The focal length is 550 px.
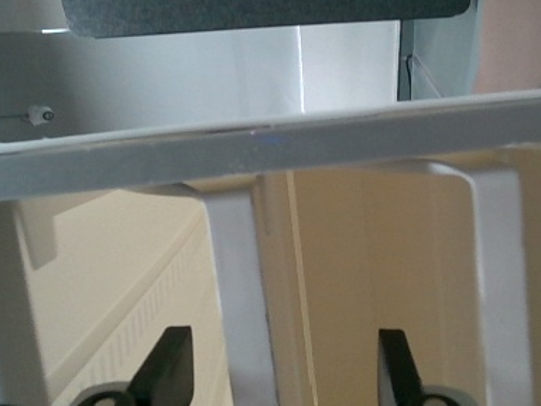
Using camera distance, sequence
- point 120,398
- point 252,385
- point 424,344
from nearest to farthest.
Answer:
point 120,398 → point 252,385 → point 424,344

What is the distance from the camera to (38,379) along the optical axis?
0.154 m

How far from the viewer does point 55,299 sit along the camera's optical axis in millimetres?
164

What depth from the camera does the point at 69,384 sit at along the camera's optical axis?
0.170m

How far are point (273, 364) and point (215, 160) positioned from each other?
0.178 feet

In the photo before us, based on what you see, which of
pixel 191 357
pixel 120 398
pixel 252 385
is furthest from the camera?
pixel 191 357

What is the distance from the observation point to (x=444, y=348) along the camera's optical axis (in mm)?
217

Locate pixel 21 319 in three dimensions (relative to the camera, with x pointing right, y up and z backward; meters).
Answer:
(-0.064, -0.030, -0.148)

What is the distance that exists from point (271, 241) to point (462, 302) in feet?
0.212

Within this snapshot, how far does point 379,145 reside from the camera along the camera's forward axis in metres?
0.129

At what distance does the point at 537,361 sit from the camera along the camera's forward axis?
194 mm

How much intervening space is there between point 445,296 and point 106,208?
0.126 metres

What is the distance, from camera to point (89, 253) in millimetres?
186

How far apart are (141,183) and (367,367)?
0.296 metres

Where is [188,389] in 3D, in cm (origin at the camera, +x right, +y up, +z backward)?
(-2.3, -5.3, -16.3)

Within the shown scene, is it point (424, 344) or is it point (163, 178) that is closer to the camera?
point (163, 178)

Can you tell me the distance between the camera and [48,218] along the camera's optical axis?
161 millimetres

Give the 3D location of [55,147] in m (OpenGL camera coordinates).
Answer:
(-0.050, 0.013, -0.131)

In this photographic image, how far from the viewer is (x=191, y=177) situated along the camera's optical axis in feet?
0.433

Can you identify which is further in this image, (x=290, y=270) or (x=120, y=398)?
(x=290, y=270)

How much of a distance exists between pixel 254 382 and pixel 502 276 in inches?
2.74

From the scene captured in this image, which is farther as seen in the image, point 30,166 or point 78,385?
point 78,385

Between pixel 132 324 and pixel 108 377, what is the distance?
0.025 metres
